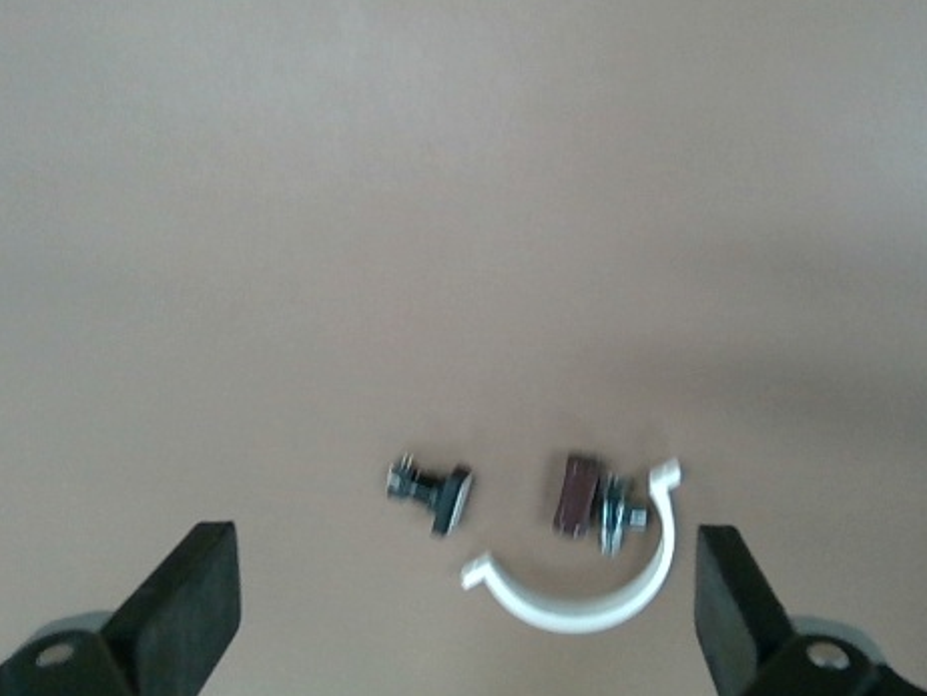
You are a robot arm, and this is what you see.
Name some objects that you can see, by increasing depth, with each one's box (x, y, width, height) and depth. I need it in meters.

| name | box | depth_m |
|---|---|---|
| black metal knob | [387, 455, 87, 83] | 0.615 |
| white curved handle | [461, 459, 221, 175] | 0.635 |

